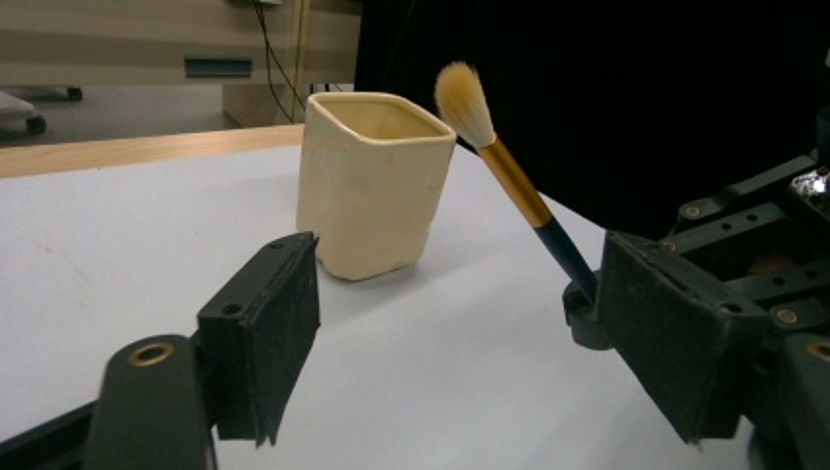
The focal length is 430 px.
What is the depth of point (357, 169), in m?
0.244
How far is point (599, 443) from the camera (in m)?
0.235
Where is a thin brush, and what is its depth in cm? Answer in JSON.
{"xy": [459, 93], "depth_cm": 9.8}
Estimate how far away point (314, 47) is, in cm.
152.9
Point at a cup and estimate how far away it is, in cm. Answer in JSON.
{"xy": [378, 143], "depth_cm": 23.7}
